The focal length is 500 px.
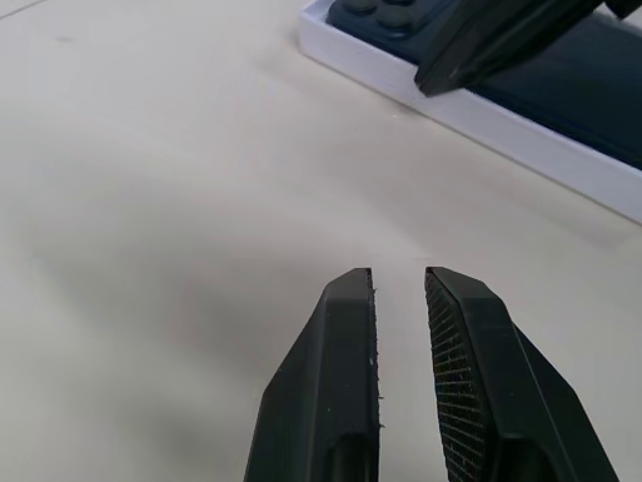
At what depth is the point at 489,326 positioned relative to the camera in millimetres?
70

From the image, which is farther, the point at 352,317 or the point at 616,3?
the point at 616,3

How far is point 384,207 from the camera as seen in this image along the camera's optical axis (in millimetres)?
179

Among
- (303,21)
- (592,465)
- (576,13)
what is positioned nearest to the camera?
(592,465)

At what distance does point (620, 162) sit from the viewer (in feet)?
0.529

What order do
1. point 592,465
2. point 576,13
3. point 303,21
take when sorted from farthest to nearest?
point 303,21 > point 576,13 > point 592,465

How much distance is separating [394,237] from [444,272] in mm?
80

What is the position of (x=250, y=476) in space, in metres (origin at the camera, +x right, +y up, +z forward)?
(-0.008, -0.027, 0.057)

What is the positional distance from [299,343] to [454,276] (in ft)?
0.107

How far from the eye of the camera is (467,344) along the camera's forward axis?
6.7 cm

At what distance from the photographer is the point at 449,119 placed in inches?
7.68

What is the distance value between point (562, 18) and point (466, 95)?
42mm

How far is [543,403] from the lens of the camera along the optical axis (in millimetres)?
60

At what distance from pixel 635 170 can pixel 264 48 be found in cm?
17.0

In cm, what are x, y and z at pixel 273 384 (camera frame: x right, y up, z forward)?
(-0.6, -2.0, 6.8)

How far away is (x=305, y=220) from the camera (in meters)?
0.175

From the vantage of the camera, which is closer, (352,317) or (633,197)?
(352,317)

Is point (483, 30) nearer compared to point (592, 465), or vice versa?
point (592, 465)

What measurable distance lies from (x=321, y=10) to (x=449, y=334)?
18.5 cm

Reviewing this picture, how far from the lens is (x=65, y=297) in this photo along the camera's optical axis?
158mm

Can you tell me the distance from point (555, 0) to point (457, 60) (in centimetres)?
3.5

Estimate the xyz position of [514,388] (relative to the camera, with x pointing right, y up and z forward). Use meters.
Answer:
(0.025, -0.019, 0.061)

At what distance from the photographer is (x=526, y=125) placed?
17.3 centimetres
